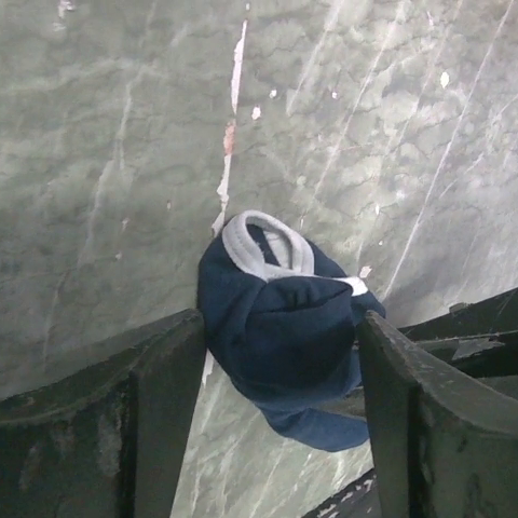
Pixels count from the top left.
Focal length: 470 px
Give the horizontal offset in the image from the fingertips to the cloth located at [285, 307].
right 3 millimetres

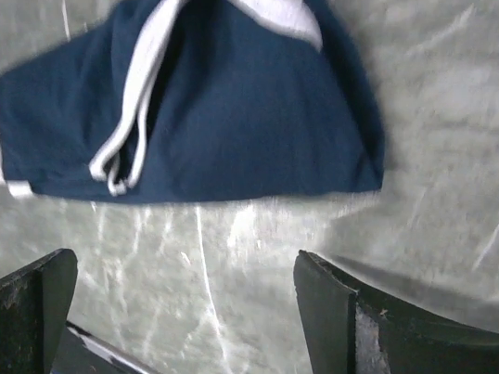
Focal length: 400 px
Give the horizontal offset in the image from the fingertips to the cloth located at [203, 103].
right 6 millimetres

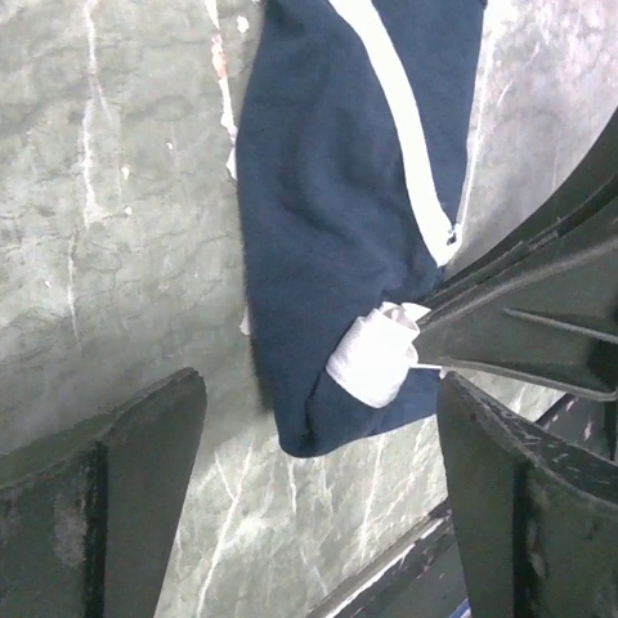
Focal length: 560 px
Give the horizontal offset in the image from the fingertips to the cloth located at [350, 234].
right 10 millimetres

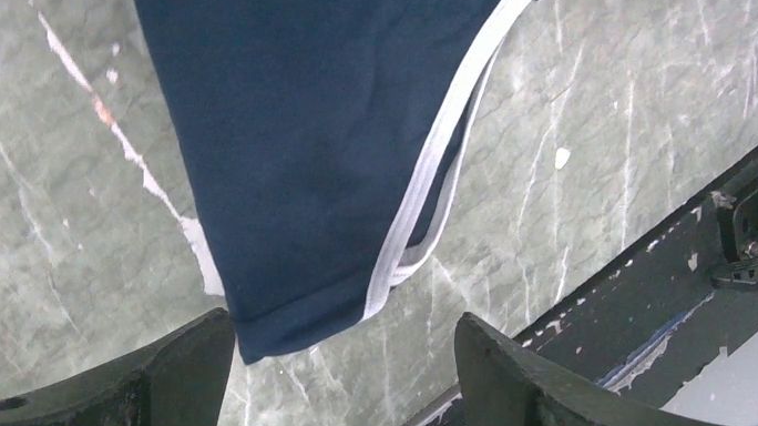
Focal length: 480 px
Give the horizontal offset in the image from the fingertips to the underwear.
left 10 millimetres

